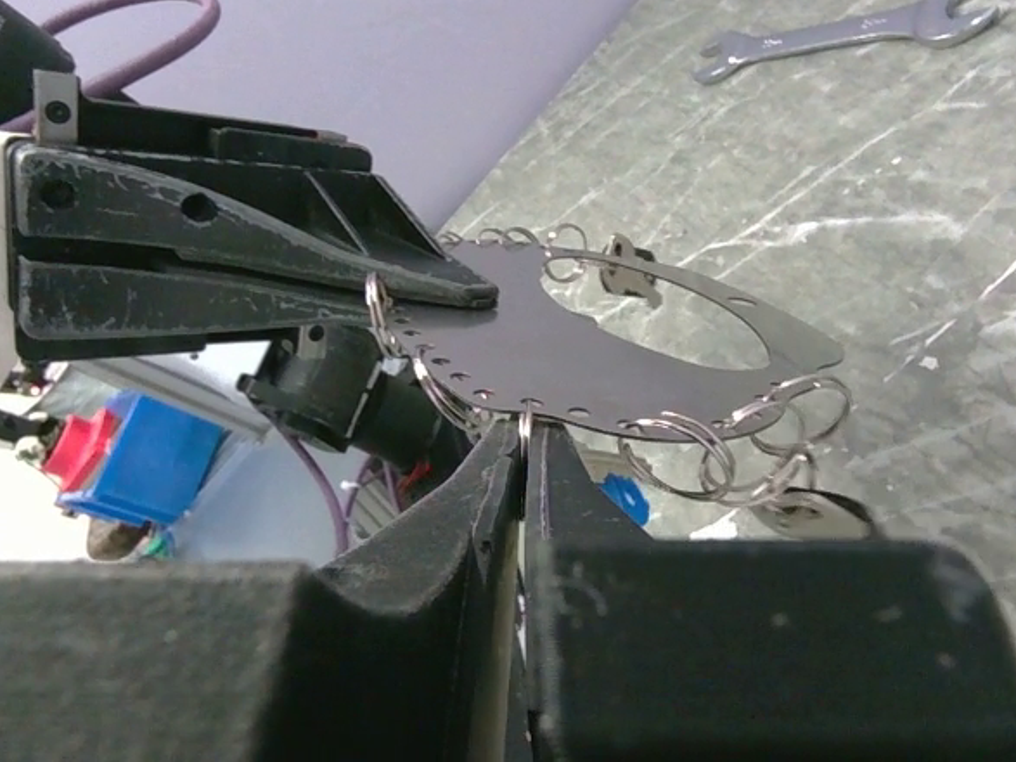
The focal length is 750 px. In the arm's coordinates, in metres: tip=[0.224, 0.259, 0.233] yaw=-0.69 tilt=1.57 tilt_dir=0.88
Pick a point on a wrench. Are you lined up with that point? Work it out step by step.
Wrench: pixel (926, 21)
Going straight down, the gripper lands at: (960, 684)
Error right in the image ≈ 0.101 m (as if seen from straight overhead; perspective puts the point's pixel left of the landing spot)
Error up in the image ≈ 0.338 m
Image right, in the arm's axes = (cos(yaw), sin(yaw)) = (cos(-0.69), sin(-0.69)) = (0.771, -0.637)
Image up, in the arm's axes = (-sin(yaw), cos(yaw)) = (0.637, 0.771)
Move = error right · image right + error up · image up = 0.101 · (0.771, -0.637) + 0.338 · (0.637, 0.771) = (0.293, 0.196) m
New position = tip + move = (0.224, 0.259) + (0.293, 0.196) = (0.517, 0.455) m
Distance to move = √(0.293² + 0.196²) = 0.353 m
Lined up (within 0.02 m)? 0.353 ≥ 0.02, so no
